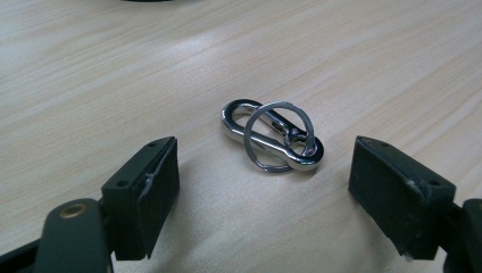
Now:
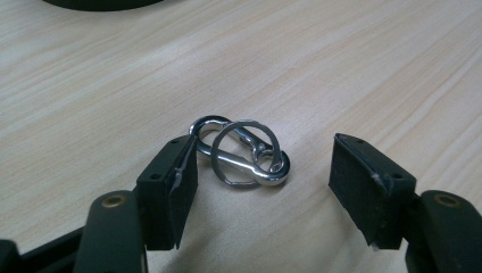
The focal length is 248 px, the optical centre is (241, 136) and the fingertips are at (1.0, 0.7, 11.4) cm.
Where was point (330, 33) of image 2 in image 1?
[365, 30]
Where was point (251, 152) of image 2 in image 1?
[284, 136]
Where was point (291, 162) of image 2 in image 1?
[324, 149]
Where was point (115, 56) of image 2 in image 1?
[153, 41]
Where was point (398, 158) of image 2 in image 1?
[437, 155]
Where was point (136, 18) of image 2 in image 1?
[175, 9]
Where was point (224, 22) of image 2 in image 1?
[259, 15]
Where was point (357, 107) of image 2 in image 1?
[394, 101]
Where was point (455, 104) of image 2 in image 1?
out of view
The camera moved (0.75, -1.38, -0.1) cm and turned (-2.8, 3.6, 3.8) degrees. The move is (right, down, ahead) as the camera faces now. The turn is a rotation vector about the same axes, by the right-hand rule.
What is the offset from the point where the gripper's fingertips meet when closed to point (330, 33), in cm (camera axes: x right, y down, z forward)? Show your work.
Match in image 1: (365, 30)
Lens distortion: small
With the camera's turn undone = (365, 30) rotated by (2.8, -3.6, -3.8) degrees = (341, 11)
Disparity in y = 11 - 33 = -22 px
Pixels from centre = 11 - 136 = -125 px
Depth = (focal length * move down - pixels from centre * move ahead) / disparity = (248 * (-1.38) - (-125) * (-0.1)) / (-22) = (-342.24 - 12.5) / (-22) = -354.74 / (-22) = 16.1 cm
Right of the camera = (x - centre x) * depth / focal length = (330 - 241) * 16.1 / 248 = 5.8 cm
Down from the camera = (y - centre y) * depth / focal length = (33 - 136) * 16.1 / 248 = -6.7 cm
Offset = (right, down, depth) - fingertips = (5.8, -6.7, 16.1) - (1.0, 0.7, 11.4) = (4.8, -7.4, 4.7) cm
Would the fingertips close on that exact spot? no
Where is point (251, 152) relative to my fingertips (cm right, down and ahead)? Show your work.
Match in image 1: (284, 136)
Lens distortion: small
With the camera's turn undone = (284, 136) rotated by (2.8, -3.6, -3.8) degrees = (268, 122)
Disparity in y = 122 - 152 = -30 px
Pixels from centre = 122 - 136 = -14 px
Depth = (focal length * move down - pixels from centre * move ahead) / disparity = (248 * (-1.38) - (-14) * (-0.1)) / (-30) = (-342.24 - 1.4) / (-30) = -343.64 / (-30) = 11.5 cm
Right of the camera = (x - centre x) * depth / focal length = (251 - 241) * 11.5 / 248 = 0.5 cm
Down from the camera = (y - centre y) * depth / focal length = (152 - 136) * 11.5 / 248 = 0.7 cm
Offset = (right, down, depth) - fingertips = (0.5, 0.7, 11.5) - (1.0, 0.7, 11.4) = (-0.5, 0.0, 0.1) cm
Would the fingertips close on that exact spot? yes
